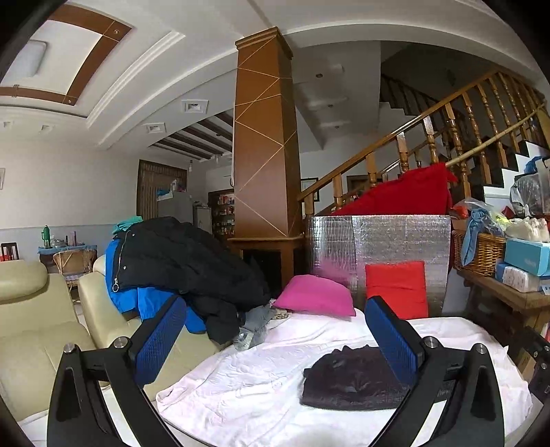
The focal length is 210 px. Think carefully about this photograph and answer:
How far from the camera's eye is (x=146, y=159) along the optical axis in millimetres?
3620

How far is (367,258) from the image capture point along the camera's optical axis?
1.25 metres

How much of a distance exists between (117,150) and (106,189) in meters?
0.82

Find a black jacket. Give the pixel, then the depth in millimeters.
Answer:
(185, 261), 715 millimeters

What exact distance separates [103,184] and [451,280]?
483.7 centimetres

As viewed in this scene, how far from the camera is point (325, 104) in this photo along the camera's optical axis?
2.95 metres

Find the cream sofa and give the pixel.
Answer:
(37, 327)

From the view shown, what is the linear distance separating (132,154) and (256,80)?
3501mm

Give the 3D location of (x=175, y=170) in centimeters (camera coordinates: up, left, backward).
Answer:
(155.1, 230.6, -439.1)

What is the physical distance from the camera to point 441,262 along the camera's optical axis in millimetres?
1019

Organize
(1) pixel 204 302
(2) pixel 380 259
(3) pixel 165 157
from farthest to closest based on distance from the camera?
1. (3) pixel 165 157
2. (2) pixel 380 259
3. (1) pixel 204 302

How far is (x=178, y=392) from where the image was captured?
487 mm

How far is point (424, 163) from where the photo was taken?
2.23 metres

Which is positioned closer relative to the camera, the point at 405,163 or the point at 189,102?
the point at 405,163

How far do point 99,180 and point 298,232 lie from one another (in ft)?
12.24

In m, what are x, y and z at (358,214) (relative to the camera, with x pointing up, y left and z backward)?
(0.138, -0.530, -1.254)

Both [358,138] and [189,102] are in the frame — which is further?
[358,138]

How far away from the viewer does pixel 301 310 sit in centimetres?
98.7

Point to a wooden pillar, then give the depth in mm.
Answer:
(264,155), 1260 mm

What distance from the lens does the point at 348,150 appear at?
4.16 metres
